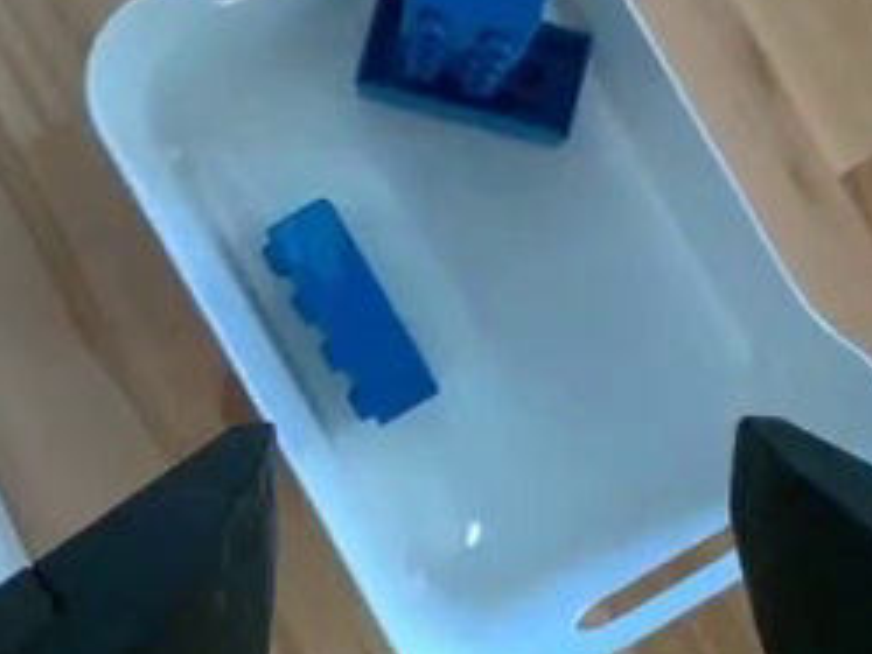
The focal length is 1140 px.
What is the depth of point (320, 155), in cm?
35.1
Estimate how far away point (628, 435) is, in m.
0.351
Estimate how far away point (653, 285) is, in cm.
35.3
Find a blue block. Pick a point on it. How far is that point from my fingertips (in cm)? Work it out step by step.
Where the fingertips would meet: at (513, 467), depth ≈ 10.9 cm
Blue block: at (313, 257), depth ≈ 31.9 cm
Ahead = object depth − fingertip depth = 31.9 − 10.9 = 21.0 cm
Right of the fingertips ≈ -3.6 cm
Down from the fingertips ≈ -2.3 cm
Straight-line distance = √(ahead² + right² + down²) = √(21.0² + (-3.6)² + (-2.3)²) = 21.4 cm
